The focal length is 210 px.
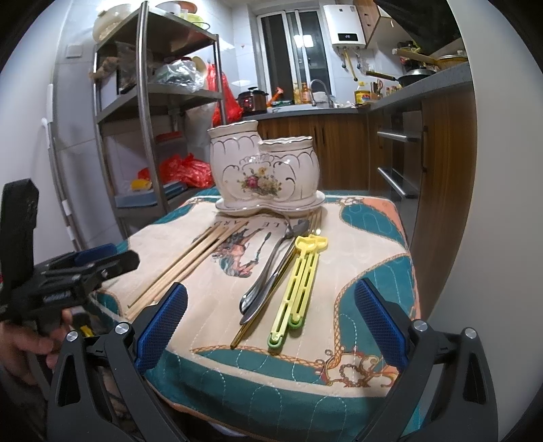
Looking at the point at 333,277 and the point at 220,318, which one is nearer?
the point at 220,318

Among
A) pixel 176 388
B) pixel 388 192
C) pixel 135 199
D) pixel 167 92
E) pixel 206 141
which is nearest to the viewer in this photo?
pixel 176 388

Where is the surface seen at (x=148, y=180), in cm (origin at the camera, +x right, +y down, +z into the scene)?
(-48.1, -17.3, 70.5)

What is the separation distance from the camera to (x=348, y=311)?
148mm

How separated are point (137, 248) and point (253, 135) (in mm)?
256

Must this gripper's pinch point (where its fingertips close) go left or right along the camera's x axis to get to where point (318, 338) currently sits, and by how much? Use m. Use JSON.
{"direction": "right", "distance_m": 0.032}

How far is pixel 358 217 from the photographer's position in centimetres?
29.7

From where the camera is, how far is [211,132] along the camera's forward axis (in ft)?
0.951

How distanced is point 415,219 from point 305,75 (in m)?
2.075

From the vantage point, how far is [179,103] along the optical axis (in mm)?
882

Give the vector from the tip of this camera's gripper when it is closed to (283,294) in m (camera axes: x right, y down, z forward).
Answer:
(0.009, 0.025, 0.048)

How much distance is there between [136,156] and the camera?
85.4 centimetres

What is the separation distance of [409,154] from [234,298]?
0.800m

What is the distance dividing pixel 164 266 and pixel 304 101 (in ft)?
7.355

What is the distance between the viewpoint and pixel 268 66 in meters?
1.925

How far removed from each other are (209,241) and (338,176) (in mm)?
1585

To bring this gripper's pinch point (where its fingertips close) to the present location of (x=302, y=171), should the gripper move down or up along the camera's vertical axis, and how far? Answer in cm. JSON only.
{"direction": "up", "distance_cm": 10.9}

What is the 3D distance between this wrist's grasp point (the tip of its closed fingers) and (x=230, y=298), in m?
0.070

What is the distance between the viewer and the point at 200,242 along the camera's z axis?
0.935 feet

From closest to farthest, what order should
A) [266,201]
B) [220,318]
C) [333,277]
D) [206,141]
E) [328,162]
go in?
[220,318]
[333,277]
[266,201]
[206,141]
[328,162]

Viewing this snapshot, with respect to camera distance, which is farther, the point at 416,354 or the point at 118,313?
the point at 118,313

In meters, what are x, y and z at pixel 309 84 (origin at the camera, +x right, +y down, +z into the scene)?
(0.417, -1.547, 1.914)

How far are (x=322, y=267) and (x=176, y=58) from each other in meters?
1.404

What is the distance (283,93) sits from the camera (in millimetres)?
2037

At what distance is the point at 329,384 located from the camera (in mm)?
97

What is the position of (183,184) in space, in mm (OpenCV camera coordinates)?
(-348, -160, 764)

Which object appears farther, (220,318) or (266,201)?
(266,201)
